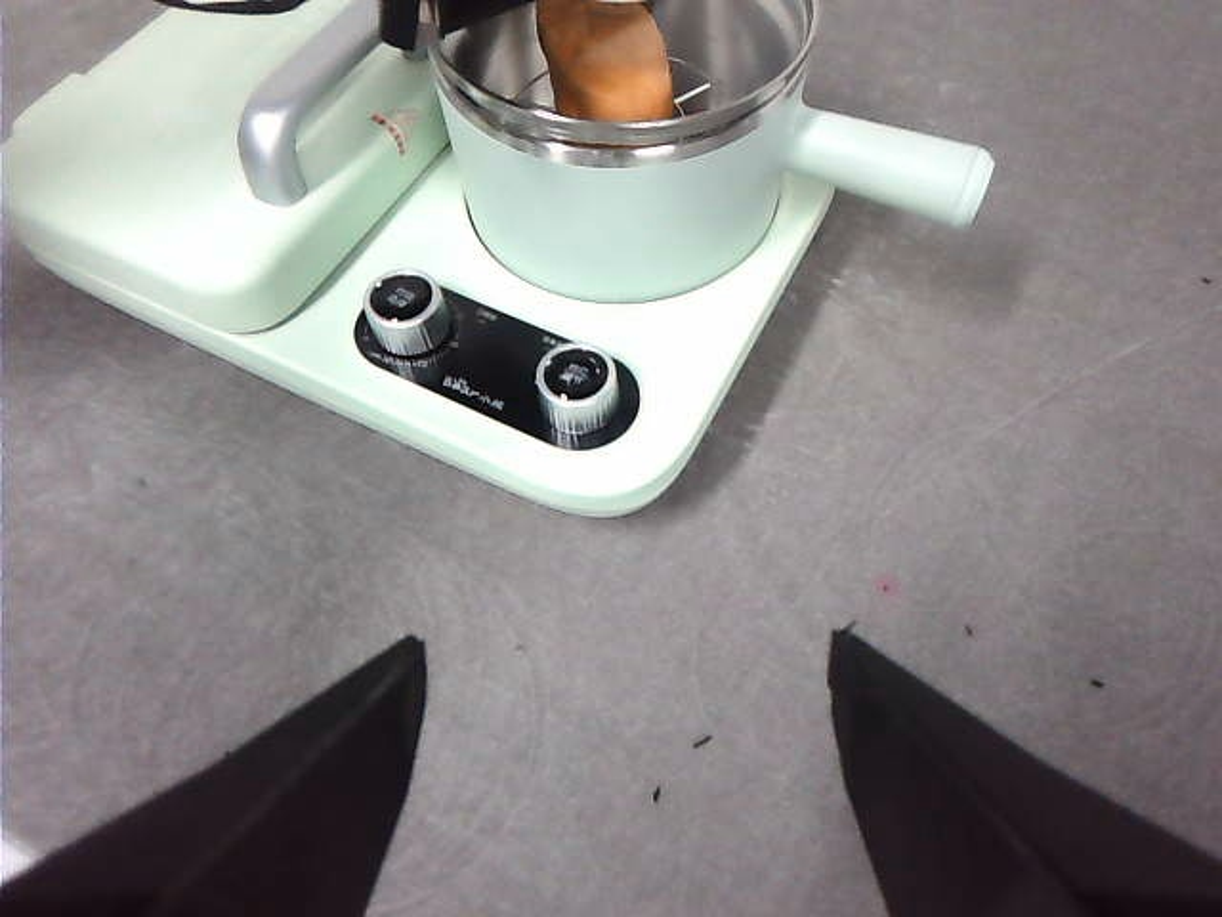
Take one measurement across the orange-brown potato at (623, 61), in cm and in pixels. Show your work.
Real size ≈ 5.0 cm
Edge pixels: (547, 61), (669, 61)
Size in the image = 669 − 547 = 122 px
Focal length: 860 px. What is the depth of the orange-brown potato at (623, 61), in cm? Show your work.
Depth = focal length × real size ÷ size in the image = 860 × 5.0 ÷ 122 = 35.2 cm
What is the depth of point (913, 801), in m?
0.093
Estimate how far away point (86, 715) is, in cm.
35.5
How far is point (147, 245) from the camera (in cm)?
36.7
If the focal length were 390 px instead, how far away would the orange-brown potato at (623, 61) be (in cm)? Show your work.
Depth = focal length × real size ÷ size in the image = 390 × 5.0 ÷ 122 = 16.0 cm
